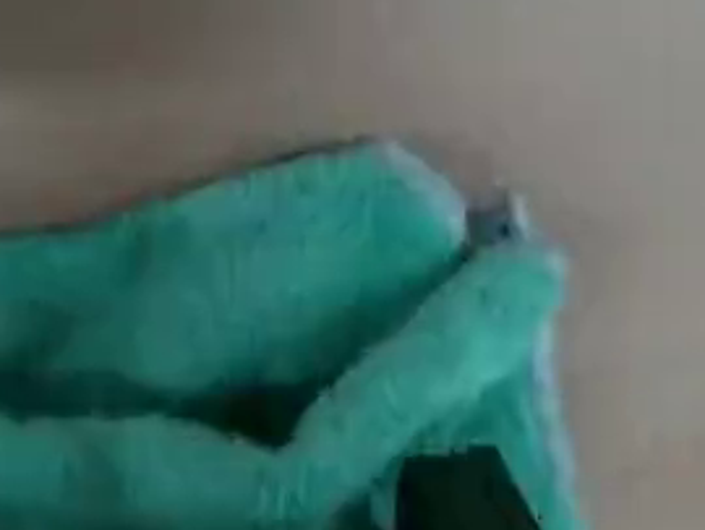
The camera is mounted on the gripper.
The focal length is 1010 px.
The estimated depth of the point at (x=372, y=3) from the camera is 6.2 inches.
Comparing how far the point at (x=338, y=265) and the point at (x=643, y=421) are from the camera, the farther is the point at (x=643, y=421).
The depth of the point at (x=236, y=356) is 5.8 inches.
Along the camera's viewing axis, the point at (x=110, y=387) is 5.7 inches out.
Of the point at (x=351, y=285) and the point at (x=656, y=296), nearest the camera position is the point at (x=351, y=285).
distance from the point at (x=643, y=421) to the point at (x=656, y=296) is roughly 1.0 inches
